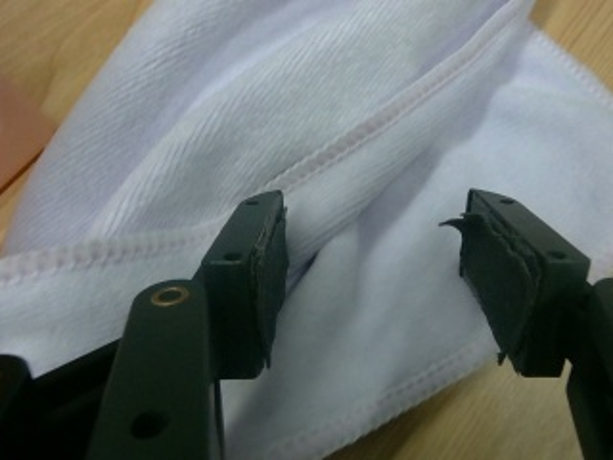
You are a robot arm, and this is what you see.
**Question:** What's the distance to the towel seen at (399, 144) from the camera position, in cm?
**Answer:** It's 10.5 centimeters away.

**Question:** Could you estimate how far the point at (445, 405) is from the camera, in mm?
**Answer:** 102 millimeters from the camera.

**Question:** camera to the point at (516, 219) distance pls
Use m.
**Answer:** That's 0.080 meters.

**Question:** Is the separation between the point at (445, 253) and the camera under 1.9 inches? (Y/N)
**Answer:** N

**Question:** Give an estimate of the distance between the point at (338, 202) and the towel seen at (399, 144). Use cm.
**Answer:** About 2.2 centimeters.

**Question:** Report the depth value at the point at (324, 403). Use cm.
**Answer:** Estimated at 9.0 centimeters.

